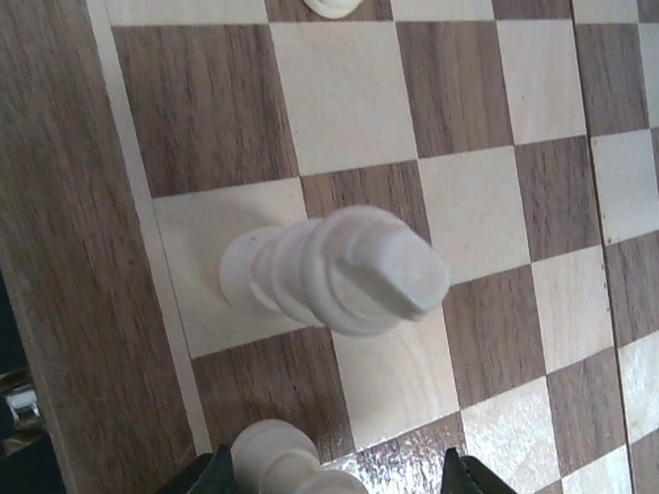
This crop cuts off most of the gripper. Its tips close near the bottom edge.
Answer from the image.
Relative to the end effector, the small metal latch falls on the left.
In my own camera frame, to point at the small metal latch I have to go up.
